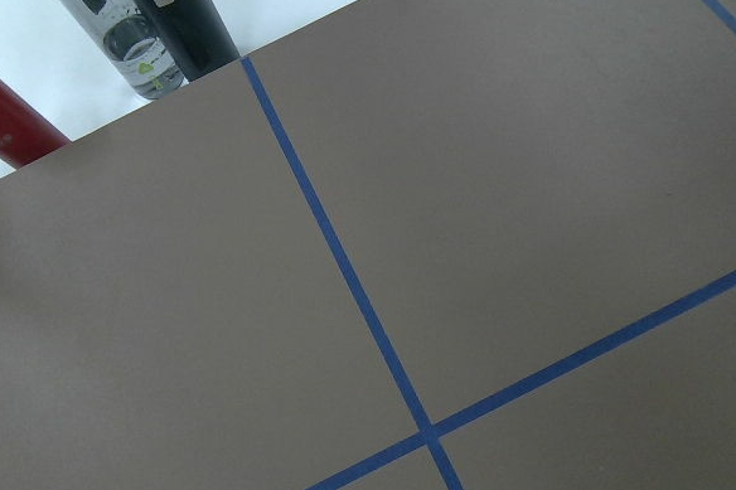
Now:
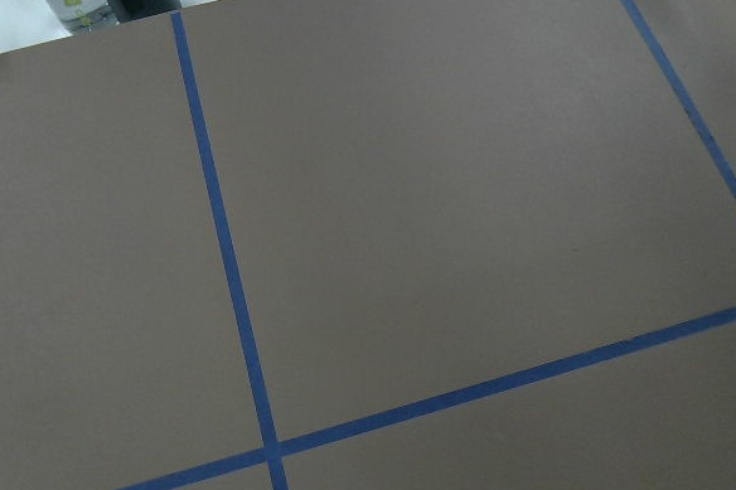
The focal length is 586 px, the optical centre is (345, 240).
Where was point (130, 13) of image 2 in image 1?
[199, 68]
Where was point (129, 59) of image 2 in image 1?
[213, 109]
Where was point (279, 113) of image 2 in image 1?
[359, 128]
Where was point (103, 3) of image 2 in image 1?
[171, 64]
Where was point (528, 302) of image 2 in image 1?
[637, 253]
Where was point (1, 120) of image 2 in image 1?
[114, 186]
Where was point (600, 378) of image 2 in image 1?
[723, 309]
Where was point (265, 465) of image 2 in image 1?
[425, 448]
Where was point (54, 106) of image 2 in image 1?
[158, 164]
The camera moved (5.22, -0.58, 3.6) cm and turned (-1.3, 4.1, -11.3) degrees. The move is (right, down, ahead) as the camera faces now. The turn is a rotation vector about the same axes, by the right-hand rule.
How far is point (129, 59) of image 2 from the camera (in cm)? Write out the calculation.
In image 1: (213, 109)
Lens distortion: small
With the camera's turn undone = (213, 109) rotated by (1.3, -4.1, 11.3) degrees = (198, 65)
Shift in x = 198 - 129 = 69 px
Pixels from centre = 198 - 345 = -147 px
Depth = (focal length × move right - pixels from centre × move ahead) / shift = (586 × 5.22 - (-147) × 3.6) / 69 = (3058.92 - (-529.2)) / 69 = 3588.12 / 69 = 52.0 cm
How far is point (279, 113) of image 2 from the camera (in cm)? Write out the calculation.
In image 1: (359, 128)
Lens distortion: small
With the camera's turn undone = (359, 128) rotated by (1.3, -4.1, 11.3) degrees = (340, 115)
Shift in x = 340 - 279 = 61 px
Pixels from centre = 340 - 345 = -5 px
Depth = (focal length × move right - pixels from centre × move ahead) / shift = (586 × 5.22 - (-5) × 3.6) / 61 = (3058.92 - (-18)) / 61 = 3076.92 / 61 = 50.4 cm
